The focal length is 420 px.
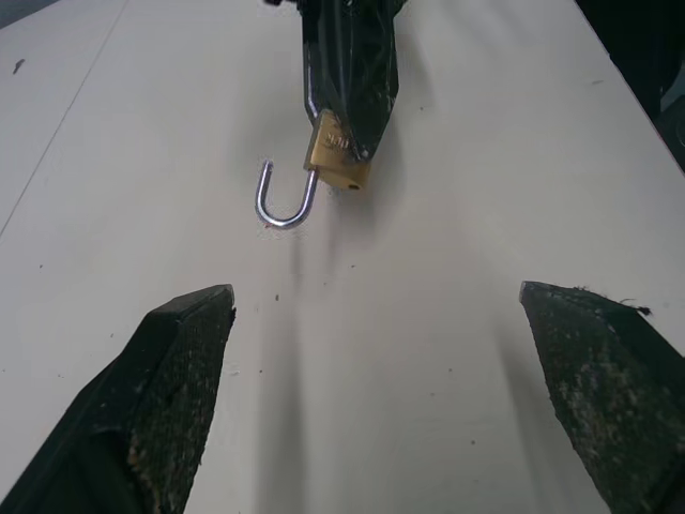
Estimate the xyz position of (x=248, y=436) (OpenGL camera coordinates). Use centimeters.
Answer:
(-3.3, -6.2, -14.7)

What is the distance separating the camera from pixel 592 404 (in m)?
0.07

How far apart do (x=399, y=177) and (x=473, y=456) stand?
0.11 meters

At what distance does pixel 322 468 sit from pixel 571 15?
0.23 metres

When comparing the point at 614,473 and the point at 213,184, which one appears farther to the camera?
the point at 213,184

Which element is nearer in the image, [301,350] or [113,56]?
[301,350]

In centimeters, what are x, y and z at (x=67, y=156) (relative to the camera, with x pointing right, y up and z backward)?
(-20.1, 7.4, -30.6)

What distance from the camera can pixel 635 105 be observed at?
0.532 ft

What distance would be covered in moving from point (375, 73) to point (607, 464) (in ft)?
0.41

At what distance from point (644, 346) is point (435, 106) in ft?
0.51

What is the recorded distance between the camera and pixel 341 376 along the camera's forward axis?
0.479 ft

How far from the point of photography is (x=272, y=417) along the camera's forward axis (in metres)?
0.15

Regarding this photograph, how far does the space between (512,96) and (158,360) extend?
0.589ft

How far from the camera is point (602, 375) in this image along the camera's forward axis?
0.233 ft

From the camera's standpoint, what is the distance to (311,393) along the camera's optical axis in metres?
0.15

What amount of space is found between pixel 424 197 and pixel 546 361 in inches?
3.71

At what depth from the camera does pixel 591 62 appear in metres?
0.18

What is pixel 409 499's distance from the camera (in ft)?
0.39

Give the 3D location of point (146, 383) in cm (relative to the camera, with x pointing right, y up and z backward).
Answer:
(-2.9, -1.8, -6.1)

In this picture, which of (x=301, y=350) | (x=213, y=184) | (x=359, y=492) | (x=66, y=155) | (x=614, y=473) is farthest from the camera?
(x=66, y=155)

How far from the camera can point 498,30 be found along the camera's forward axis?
0.21 meters

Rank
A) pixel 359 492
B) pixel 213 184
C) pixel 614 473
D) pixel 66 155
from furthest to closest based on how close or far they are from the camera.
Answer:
pixel 66 155, pixel 213 184, pixel 359 492, pixel 614 473
